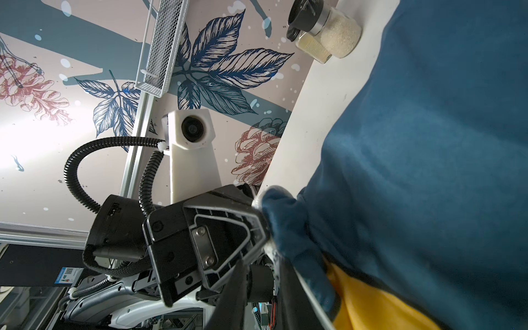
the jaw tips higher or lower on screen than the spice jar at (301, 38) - Lower.
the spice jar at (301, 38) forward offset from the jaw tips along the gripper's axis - 39 centimeters.
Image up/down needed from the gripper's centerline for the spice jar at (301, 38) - Up.
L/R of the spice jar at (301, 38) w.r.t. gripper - Right.
